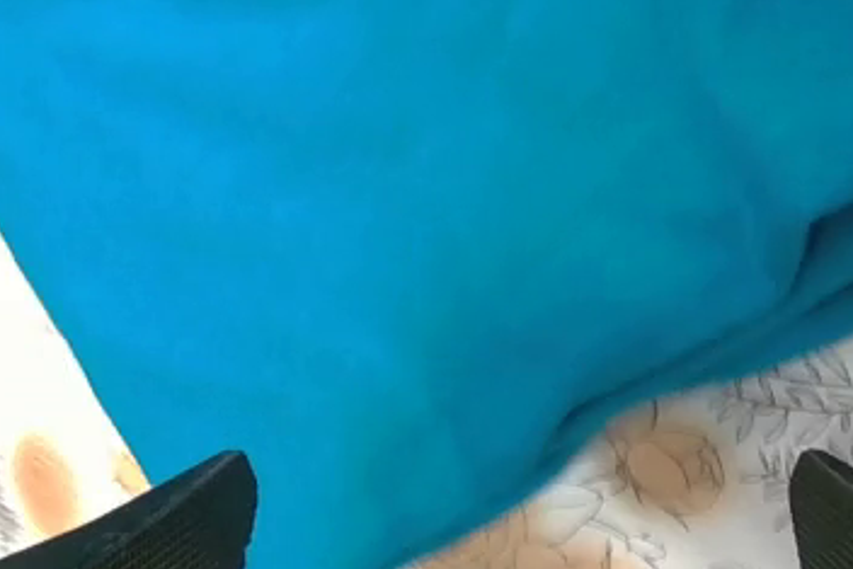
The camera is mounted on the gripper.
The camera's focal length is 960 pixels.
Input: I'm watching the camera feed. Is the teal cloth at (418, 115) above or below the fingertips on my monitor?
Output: The teal cloth at (418, 115) appears above the fingertips in the photo.
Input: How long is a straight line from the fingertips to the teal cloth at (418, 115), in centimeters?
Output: About 6.2 centimeters from the teal cloth.
